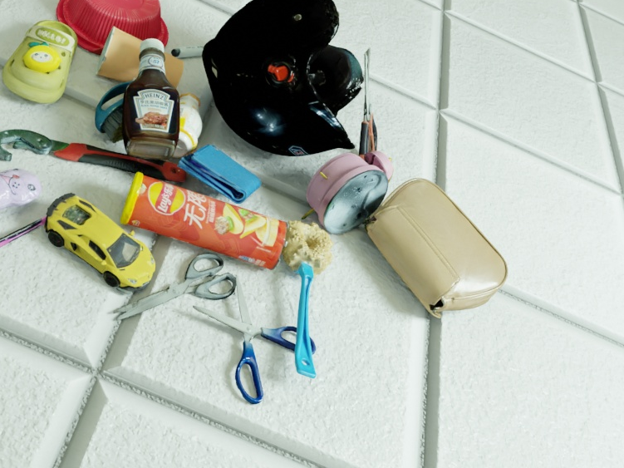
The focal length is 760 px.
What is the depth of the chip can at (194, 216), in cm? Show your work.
Edge pixels: (126, 196), (282, 249)
Physical size across the line of sight ≈ 21.7 cm
Apparent size = √((282 - 126)² + (249 - 196)²) = 165 px
Depth = focal length × physical size / apparent size = 760 × 21.7 / 165 = 100.0 cm
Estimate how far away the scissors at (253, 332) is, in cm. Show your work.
Edge pixels: (196, 305), (256, 404)
Physical size across the line of sight ≈ 14.3 cm
Apparent size = √((256 - 196)² + (404 - 305)²) = 116 px
Depth = focal length × physical size / apparent size = 760 × 14.3 / 116 = 93.7 cm
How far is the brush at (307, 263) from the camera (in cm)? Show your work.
Edge pixels: (315, 223), (296, 371)
Physical size across the line of sight ≈ 19.5 cm
Apparent size = √((315 - 296)² + (371 - 223)²) = 149 px
Depth = focal length × physical size / apparent size = 760 × 19.5 / 149 = 99.5 cm
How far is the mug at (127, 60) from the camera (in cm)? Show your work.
Edge pixels: (102, 49), (180, 79)
Physical size across the line of sight ≈ 13.0 cm
Apparent size = √((180 - 102)² + (79 - 49)²) = 84 px
Depth = focal length × physical size / apparent size = 760 × 13.0 / 84 = 117.6 cm
